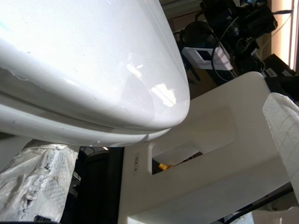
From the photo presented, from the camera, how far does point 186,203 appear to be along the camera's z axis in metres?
0.293

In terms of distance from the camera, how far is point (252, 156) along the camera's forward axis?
10.11 inches

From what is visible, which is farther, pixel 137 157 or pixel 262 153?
pixel 137 157

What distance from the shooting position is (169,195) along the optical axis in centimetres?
29.7

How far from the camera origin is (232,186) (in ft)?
0.888

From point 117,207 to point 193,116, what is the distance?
172 millimetres

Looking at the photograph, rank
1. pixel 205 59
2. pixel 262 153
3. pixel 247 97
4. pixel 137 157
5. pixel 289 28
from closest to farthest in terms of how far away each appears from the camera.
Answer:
pixel 262 153 → pixel 247 97 → pixel 137 157 → pixel 205 59 → pixel 289 28

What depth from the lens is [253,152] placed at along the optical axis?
0.258 m

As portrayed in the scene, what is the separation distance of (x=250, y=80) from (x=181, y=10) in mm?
907

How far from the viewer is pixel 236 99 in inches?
12.14

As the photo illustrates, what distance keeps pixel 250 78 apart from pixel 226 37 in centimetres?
26.1

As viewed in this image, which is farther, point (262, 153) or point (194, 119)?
point (194, 119)

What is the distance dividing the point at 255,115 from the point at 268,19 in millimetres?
335

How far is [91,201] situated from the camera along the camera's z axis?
405 mm

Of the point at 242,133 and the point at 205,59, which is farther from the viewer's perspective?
the point at 205,59

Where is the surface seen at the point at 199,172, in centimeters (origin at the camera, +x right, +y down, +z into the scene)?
(6.2, 7.5, 28.8)

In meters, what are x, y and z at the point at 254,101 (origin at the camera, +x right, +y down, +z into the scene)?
(0.130, -0.013, 0.290)

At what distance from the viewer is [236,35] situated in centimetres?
53.6

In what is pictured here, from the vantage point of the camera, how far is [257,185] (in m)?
0.269

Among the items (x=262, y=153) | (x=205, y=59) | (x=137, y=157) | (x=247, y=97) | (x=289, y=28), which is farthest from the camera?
(x=289, y=28)

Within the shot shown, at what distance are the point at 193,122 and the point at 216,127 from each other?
0.036m

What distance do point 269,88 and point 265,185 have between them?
117mm

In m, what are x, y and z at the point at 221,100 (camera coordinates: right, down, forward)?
(0.100, -0.016, 0.328)
